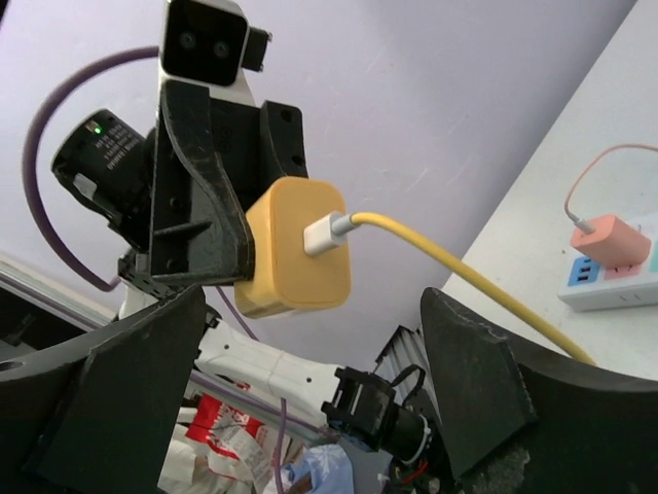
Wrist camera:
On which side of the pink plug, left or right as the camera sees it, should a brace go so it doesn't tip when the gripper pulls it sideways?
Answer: left
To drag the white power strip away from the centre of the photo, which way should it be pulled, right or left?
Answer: right
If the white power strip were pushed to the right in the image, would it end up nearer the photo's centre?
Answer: no
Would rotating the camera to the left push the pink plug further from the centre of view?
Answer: yes
